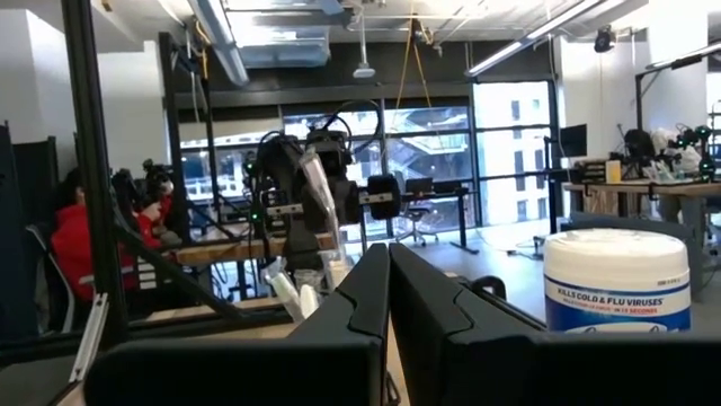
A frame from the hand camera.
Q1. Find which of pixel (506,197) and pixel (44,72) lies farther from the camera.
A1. pixel (506,197)

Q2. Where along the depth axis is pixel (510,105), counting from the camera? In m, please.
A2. 4.96 m

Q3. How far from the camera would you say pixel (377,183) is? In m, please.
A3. 0.52 m

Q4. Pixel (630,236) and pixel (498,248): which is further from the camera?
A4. pixel (498,248)

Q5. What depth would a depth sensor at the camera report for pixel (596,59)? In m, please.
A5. 4.90 m

